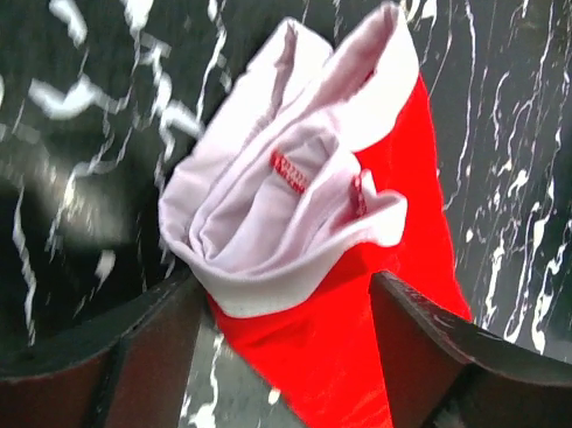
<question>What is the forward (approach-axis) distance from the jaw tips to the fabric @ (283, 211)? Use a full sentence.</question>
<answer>The forward distance from the fingertips along the gripper's pointing direction to the fabric @ (283, 211) is 1.5cm.</answer>
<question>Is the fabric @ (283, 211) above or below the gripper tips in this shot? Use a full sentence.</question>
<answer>In the shot, the fabric @ (283, 211) is above the gripper tips.</answer>
